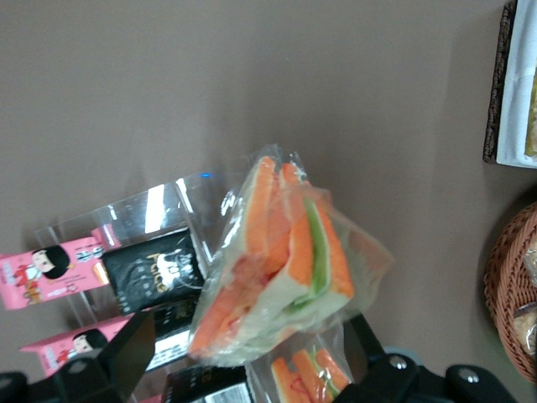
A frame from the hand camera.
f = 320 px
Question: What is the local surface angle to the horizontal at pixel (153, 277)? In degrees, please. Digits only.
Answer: 2

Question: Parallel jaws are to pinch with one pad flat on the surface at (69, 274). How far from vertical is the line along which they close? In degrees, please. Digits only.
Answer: 2

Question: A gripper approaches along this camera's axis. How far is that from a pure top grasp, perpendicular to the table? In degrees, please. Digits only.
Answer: 10

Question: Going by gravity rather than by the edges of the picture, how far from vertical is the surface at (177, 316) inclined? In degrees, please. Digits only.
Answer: 14

